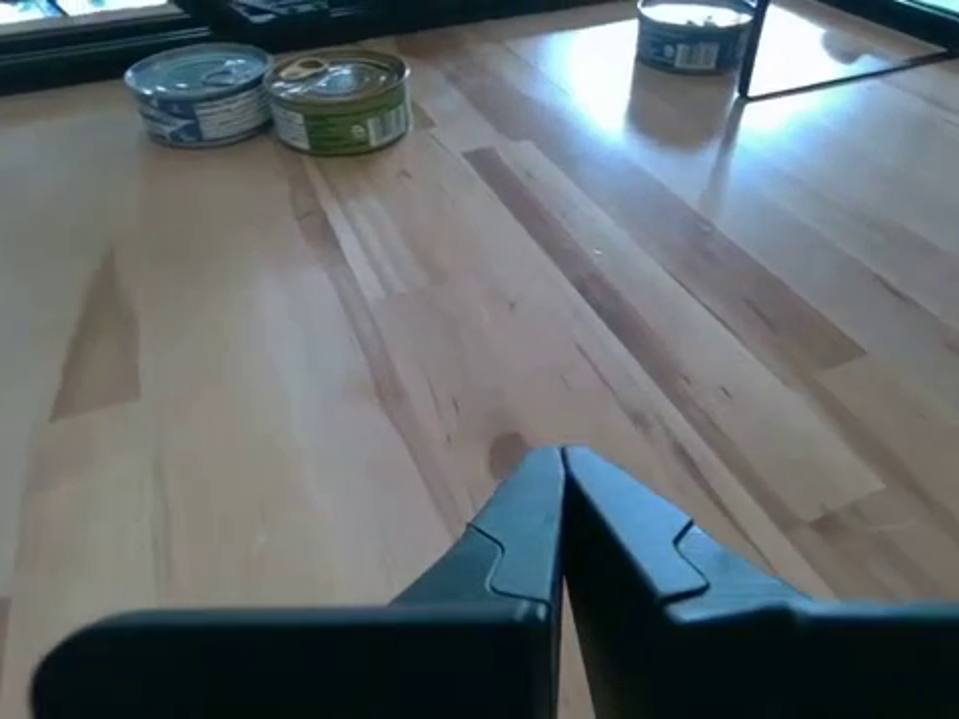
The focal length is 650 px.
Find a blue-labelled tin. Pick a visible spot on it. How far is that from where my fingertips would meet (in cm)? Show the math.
Where the fingertips would meet: pixel (569, 472), depth ≈ 10.9 cm
Blue-labelled tin: pixel (194, 82), depth ≈ 38.6 cm
Ahead = object depth - fingertip depth = 38.6 - 10.9 = 27.7 cm
Right of the fingertips ≈ -19.7 cm
Down from the fingertips ≈ -18.5 cm
Straight-line distance = √(ahead² + right² + down²) = √(27.7² + (-19.7)² + (-18.5)²) = 38.7 cm
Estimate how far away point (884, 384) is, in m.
0.246
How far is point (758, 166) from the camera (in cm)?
36.9
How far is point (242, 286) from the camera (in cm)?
29.3
